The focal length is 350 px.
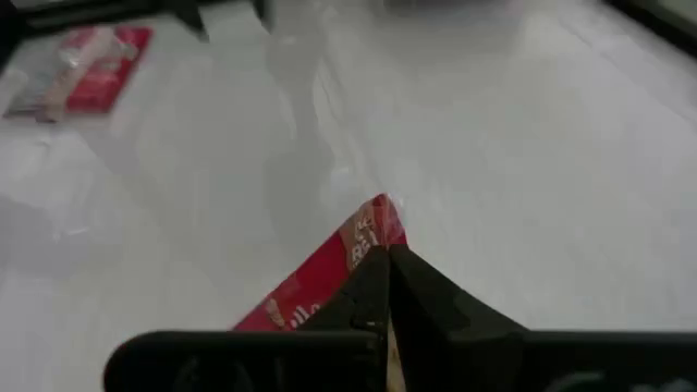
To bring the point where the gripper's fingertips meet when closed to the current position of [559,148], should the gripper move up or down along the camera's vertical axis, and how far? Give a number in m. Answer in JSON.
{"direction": "up", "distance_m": 0.058}

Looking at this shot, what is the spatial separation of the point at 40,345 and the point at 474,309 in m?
0.275

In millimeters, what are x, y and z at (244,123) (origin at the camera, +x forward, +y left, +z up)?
(328, 99, 68)

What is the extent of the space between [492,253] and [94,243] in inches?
11.36

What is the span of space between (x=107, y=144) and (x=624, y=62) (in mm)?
505

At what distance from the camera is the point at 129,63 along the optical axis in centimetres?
38.7

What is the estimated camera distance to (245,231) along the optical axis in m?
0.258

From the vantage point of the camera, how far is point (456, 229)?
0.248m

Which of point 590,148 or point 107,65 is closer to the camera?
point 590,148

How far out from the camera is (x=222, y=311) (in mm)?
224

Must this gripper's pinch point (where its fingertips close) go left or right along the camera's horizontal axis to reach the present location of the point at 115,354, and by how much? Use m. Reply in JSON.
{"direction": "left", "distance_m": 0.034}

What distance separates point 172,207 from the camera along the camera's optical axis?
0.905 ft

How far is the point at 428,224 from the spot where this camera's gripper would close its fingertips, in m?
0.150

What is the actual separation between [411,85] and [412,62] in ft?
0.127

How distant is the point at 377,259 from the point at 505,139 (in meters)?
0.246

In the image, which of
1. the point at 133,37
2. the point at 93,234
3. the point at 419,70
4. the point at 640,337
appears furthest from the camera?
the point at 133,37

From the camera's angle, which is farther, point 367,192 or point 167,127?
point 167,127

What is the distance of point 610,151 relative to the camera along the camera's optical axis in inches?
11.00

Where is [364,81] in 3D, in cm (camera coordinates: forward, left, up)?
(35.4, -1.4, 11.6)

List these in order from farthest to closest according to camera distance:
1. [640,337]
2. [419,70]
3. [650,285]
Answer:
[419,70] > [650,285] > [640,337]

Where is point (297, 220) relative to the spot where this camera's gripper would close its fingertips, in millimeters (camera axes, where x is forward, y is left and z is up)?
(152, 50, 1)

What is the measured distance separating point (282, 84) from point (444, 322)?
339 millimetres

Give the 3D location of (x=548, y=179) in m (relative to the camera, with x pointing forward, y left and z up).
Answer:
(0.268, -0.151, 0.013)

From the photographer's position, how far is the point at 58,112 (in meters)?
0.339

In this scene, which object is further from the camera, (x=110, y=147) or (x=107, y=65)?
(x=107, y=65)

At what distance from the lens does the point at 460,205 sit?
25.9cm

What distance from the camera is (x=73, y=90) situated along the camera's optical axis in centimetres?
35.4
